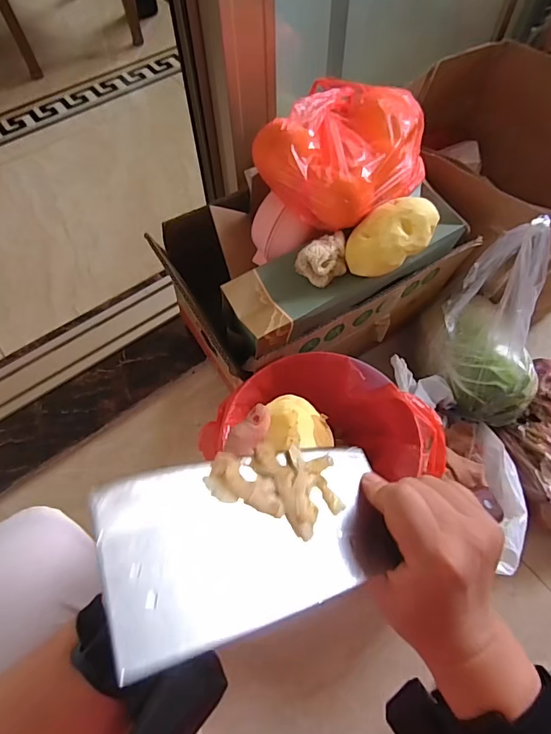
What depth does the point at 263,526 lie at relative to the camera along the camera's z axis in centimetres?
25.3

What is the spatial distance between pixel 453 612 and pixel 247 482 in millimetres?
147

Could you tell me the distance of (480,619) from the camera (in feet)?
0.939

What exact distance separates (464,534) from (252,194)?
575 mm

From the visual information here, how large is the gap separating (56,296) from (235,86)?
590 mm

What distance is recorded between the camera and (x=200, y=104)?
72.1 centimetres

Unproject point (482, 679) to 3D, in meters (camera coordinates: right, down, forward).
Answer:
(0.123, 0.185, 0.275)

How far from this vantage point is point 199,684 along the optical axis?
0.279m

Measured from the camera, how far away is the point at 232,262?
654mm

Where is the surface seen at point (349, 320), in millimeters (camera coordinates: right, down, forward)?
(108, -69, 663)

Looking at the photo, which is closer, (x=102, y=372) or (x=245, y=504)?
(x=245, y=504)

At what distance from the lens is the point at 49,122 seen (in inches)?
51.61

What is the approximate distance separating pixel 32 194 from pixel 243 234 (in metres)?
0.767

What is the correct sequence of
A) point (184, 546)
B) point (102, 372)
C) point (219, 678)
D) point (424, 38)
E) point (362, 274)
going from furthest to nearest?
point (424, 38)
point (102, 372)
point (362, 274)
point (219, 678)
point (184, 546)

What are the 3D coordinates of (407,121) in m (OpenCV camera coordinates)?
(0.179, -0.333, 0.605)

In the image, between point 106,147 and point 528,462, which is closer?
point 528,462

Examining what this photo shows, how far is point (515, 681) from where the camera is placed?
27.7 cm

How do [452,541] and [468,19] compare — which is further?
[468,19]

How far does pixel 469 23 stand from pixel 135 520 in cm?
135.5

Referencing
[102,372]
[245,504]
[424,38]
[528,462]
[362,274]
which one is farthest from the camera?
[424,38]

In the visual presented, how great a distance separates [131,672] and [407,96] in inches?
28.66

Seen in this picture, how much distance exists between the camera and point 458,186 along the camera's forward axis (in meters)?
0.729

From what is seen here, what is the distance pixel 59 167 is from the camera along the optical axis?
1176 millimetres
